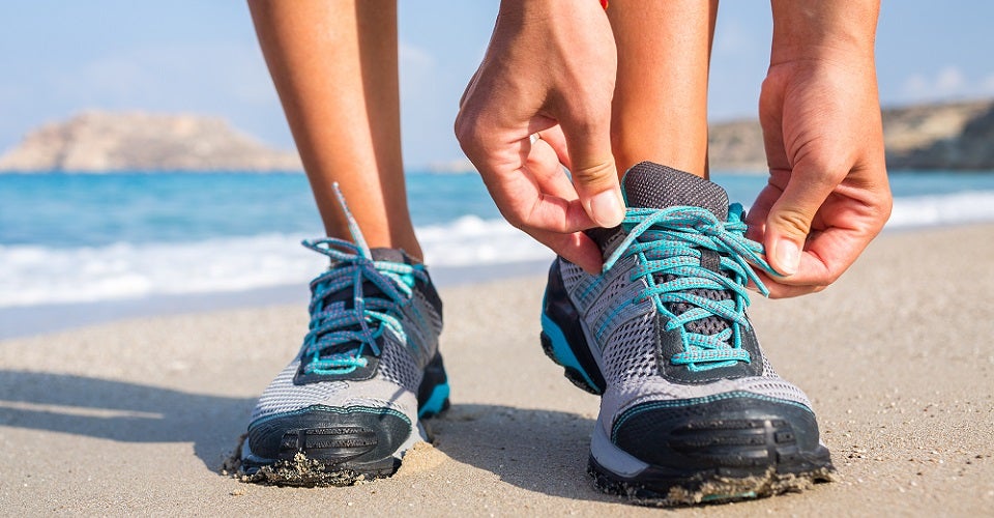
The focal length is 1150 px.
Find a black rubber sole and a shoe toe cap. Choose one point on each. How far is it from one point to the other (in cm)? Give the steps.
Black rubber sole: at (715, 481), depth ≈ 46.6 cm
Shoe toe cap: at (721, 432), depth ≈ 47.2 cm
Offset across the image ≈ 1.9 cm
Depth offset = 47.2 - 46.6 = 0.6 cm
Total distance = √(offset across the image² + depth offset²) = √(1.9² + 0.6²) = 2.0 cm
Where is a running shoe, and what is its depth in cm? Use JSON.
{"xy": [678, 352], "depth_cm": 51.6}
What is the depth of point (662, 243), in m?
0.54
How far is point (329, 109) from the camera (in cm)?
62.4
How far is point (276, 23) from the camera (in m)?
0.62
